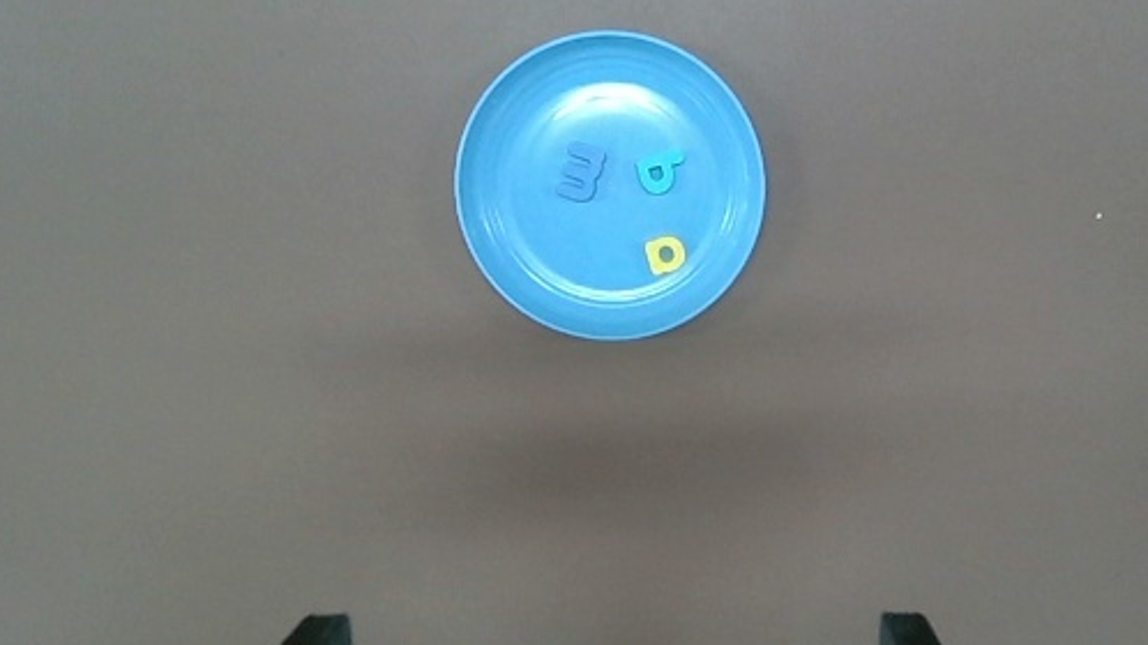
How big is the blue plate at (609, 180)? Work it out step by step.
Real span ≈ 19.8 cm
Edges: (455, 186), (764, 186)
Apparent span = 764 - 455 = 309 px
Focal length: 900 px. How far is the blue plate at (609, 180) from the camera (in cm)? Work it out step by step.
Distance from the camera = focal length * real span / apparent span = 900 * 19.8 / 309 = 57.7 cm
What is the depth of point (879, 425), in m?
0.637
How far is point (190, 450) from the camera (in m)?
0.622
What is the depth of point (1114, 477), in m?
0.652
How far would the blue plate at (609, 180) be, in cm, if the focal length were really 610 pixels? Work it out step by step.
Distance from the camera = focal length * real span / apparent span = 610 * 19.8 / 309 = 39.1 cm
